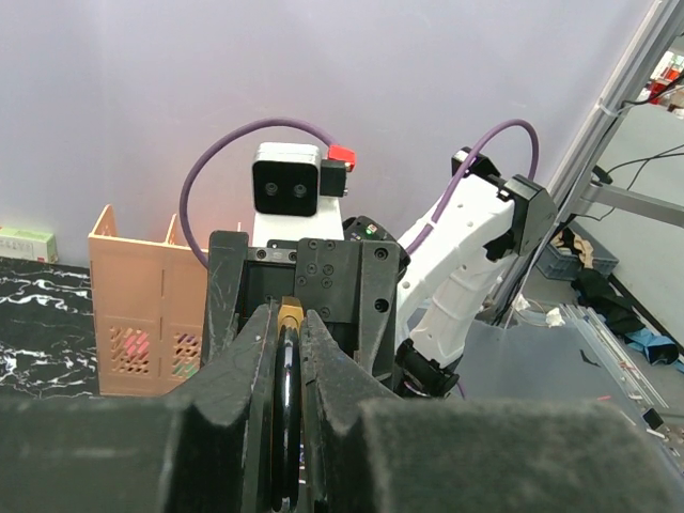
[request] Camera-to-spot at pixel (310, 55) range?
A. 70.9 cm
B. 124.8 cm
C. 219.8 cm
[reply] A.
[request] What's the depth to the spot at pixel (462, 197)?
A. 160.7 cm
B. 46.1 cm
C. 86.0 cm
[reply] B.
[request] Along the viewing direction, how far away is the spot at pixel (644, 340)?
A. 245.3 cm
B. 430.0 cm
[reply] A.
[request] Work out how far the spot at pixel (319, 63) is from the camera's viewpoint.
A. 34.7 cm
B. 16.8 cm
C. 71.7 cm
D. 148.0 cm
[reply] C.
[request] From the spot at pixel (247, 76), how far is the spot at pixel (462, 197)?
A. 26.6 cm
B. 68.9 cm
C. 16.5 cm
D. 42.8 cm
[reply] D.
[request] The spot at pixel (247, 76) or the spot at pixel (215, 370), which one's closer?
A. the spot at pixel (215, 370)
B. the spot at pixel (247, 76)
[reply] A.
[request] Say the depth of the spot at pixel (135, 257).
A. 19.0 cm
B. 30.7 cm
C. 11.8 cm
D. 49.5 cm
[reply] D.
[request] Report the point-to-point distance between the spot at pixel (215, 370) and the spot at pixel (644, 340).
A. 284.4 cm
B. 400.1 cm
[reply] A.
